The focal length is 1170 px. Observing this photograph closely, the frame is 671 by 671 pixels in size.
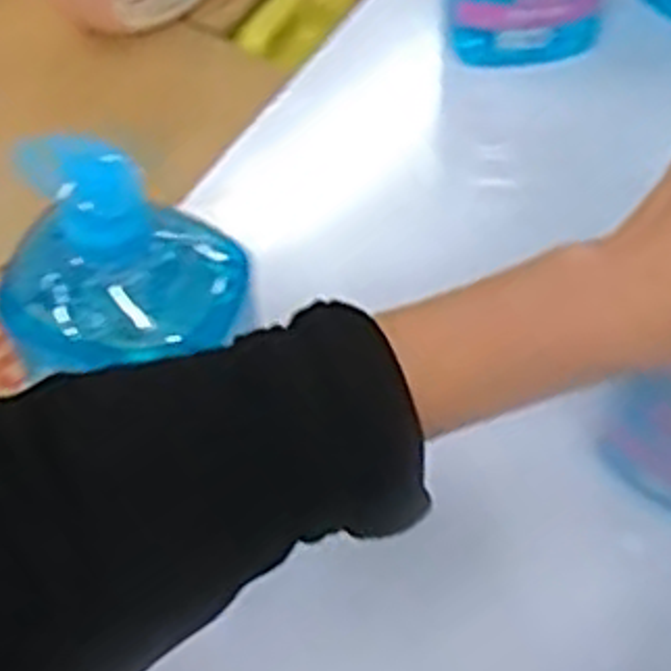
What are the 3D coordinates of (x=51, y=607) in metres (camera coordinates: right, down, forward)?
(-0.094, 0.090, 0.381)

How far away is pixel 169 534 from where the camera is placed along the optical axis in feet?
1.306

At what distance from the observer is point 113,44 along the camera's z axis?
0.867 metres

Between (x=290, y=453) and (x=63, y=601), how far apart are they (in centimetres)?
9.2

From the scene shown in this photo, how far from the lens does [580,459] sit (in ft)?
2.150

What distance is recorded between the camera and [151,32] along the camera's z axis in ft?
2.885

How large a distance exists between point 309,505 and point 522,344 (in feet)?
0.307

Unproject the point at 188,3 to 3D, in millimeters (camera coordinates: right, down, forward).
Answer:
(-112, -253, 886)

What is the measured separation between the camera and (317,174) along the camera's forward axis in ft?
2.941

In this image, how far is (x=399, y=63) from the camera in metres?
0.873

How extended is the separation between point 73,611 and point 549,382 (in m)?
0.180

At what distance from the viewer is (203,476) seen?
15.83 inches

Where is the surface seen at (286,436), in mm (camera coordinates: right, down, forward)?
(-17, 36, 409)

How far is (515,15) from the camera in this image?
0.801 m

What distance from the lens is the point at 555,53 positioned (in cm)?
84.6
